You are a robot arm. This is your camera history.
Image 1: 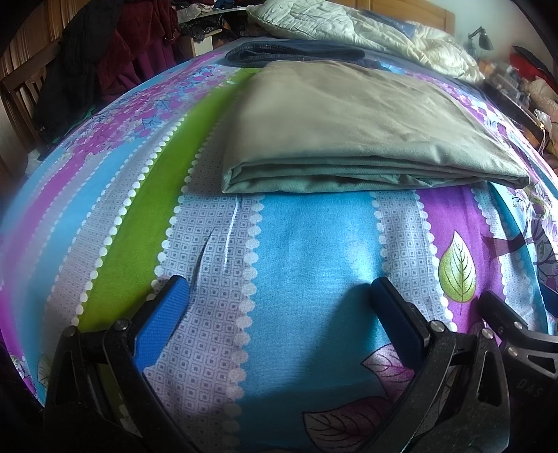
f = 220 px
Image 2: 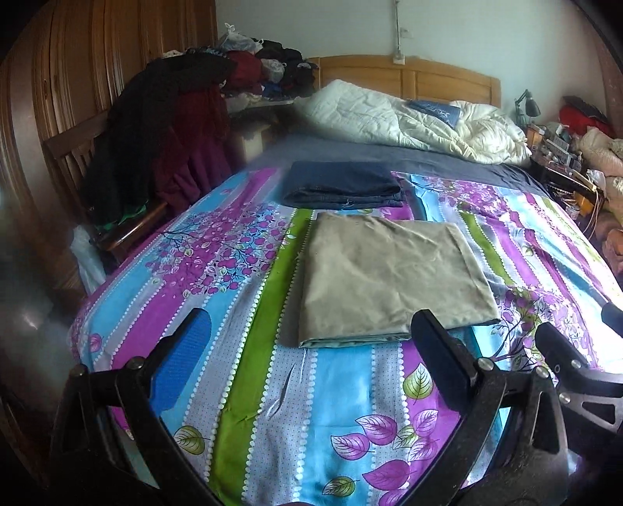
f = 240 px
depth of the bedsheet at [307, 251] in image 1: 115 millimetres
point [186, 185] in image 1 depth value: 143 millimetres
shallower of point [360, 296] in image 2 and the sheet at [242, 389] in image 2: The sheet at [242, 389] in image 2
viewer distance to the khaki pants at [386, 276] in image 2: 366 millimetres
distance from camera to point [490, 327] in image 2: 279 millimetres
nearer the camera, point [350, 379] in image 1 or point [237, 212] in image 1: Point [350, 379] in image 1
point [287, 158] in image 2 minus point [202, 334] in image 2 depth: 862 millimetres
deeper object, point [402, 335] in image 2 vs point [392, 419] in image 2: Point [402, 335] in image 2
